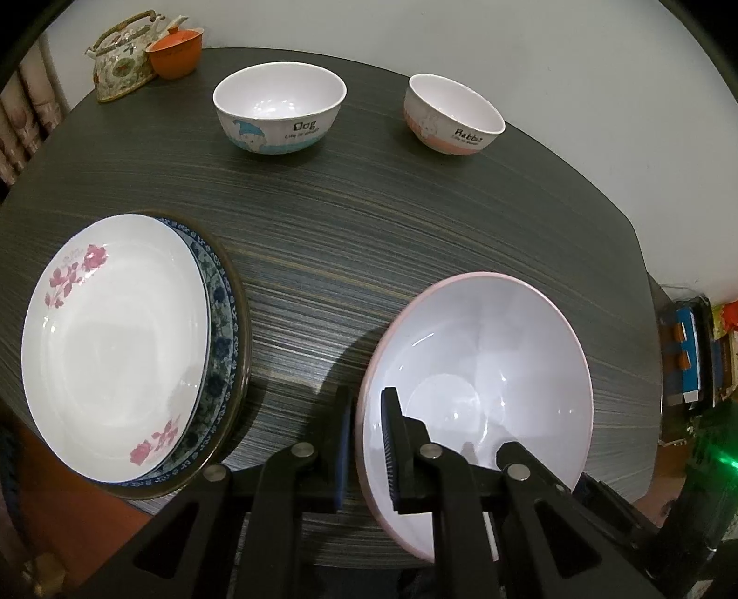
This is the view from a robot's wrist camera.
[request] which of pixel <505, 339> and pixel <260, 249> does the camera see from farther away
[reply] pixel <260, 249>
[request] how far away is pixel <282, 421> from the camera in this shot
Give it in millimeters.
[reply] about 163 mm
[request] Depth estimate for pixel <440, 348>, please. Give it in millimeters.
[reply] about 171 mm
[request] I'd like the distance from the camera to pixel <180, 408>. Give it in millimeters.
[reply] about 118 mm
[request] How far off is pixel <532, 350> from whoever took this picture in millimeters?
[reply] about 166 mm
